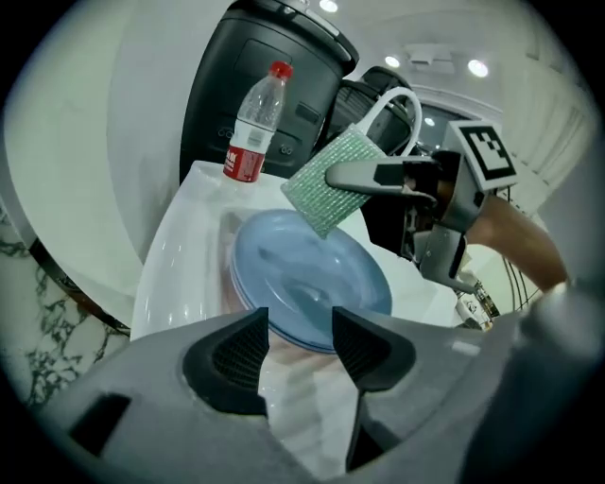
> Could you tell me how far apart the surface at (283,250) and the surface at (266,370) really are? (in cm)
About 15.8cm apart.
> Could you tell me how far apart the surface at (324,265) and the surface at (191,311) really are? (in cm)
About 19.8cm apart.
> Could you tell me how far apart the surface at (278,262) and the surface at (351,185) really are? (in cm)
About 13.9cm apart.
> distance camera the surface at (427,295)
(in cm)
30.2cm from the camera.
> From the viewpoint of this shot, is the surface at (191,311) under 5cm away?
no
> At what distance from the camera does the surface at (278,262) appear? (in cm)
Around 20.3cm.
